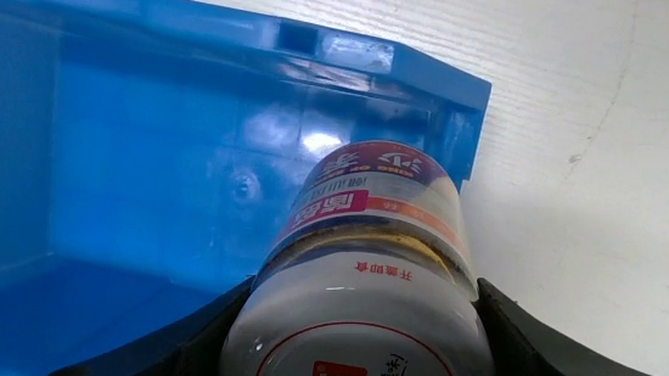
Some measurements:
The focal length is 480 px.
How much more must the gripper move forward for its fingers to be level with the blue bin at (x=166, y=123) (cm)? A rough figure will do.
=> Approx. 13cm.
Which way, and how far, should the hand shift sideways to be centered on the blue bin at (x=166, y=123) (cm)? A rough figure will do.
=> Left: 12cm.
